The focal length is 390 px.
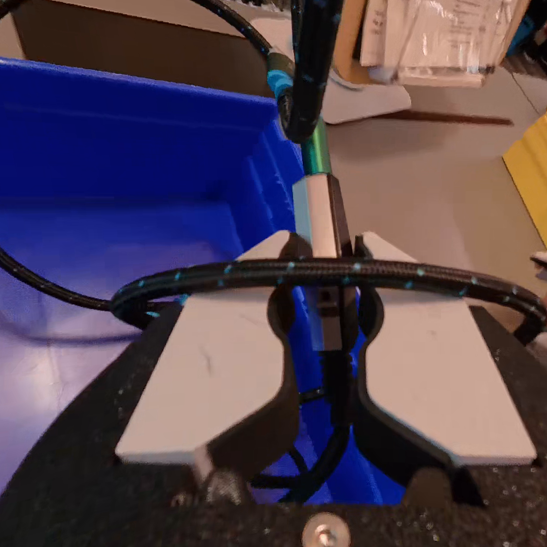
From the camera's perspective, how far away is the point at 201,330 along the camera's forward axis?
8.9cm

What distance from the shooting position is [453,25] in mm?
397

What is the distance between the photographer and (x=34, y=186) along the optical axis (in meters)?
0.28

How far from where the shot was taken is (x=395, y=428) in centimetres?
6.5

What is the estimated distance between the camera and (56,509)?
6.1 cm

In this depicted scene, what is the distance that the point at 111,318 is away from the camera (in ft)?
0.92

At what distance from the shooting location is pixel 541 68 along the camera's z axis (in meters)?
3.53

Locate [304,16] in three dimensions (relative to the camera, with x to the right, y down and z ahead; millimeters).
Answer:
(8, -55, 84)

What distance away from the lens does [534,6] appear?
110.64 inches

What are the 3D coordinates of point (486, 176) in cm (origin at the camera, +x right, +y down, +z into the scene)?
(34.5, -15.6, 58.2)

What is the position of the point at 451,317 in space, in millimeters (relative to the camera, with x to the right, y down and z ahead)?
(41, 10, 84)

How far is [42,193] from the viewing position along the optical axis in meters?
0.29
